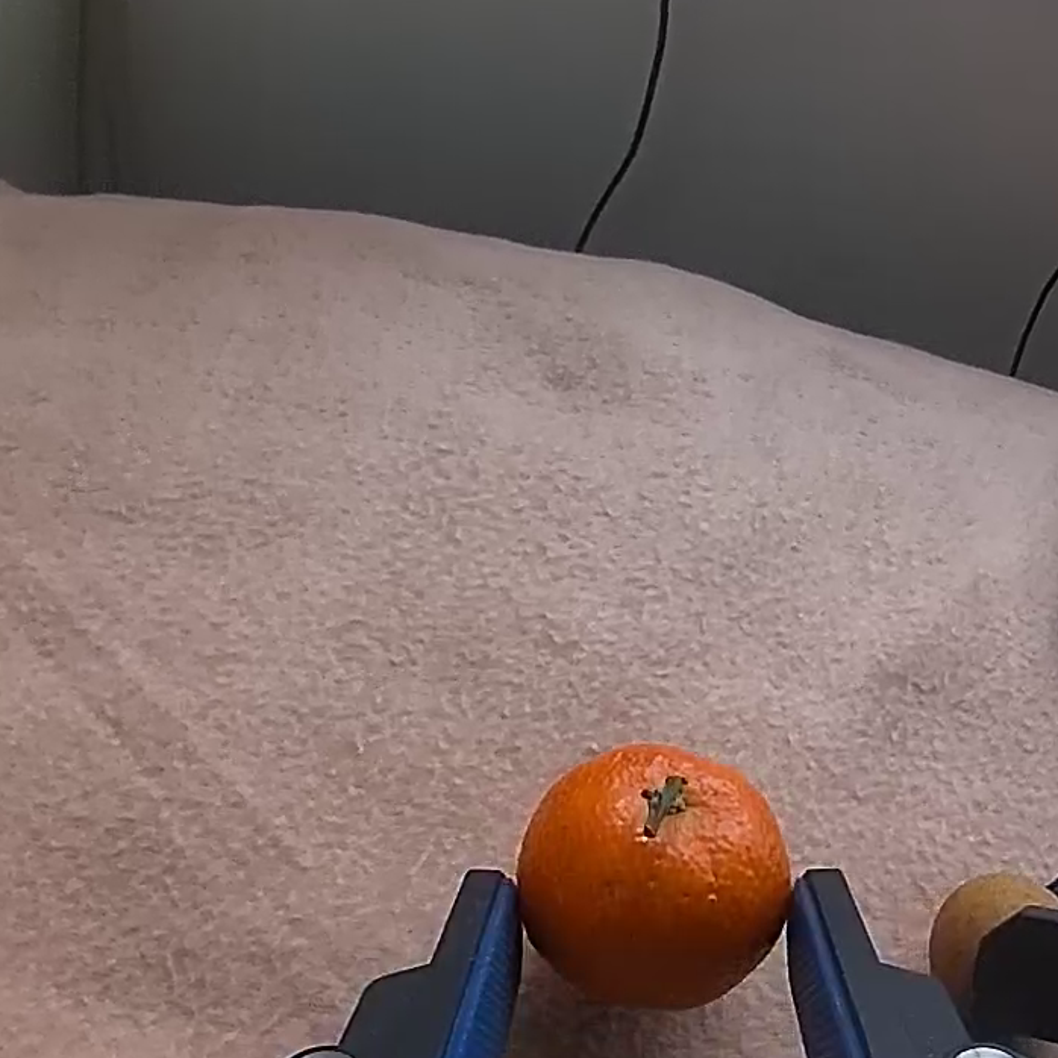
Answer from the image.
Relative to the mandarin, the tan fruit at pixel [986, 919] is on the right in the image.
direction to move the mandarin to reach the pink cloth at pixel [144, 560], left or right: left
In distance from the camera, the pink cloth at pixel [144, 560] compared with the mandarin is farther.
